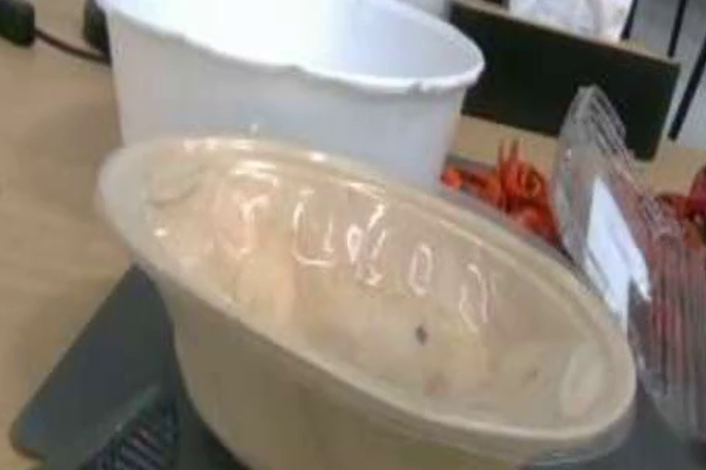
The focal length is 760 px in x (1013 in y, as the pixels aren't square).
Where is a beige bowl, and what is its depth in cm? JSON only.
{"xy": [384, 346], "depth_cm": 30.8}
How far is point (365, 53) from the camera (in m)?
0.514
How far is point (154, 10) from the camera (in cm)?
44.9
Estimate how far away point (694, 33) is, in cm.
261.2
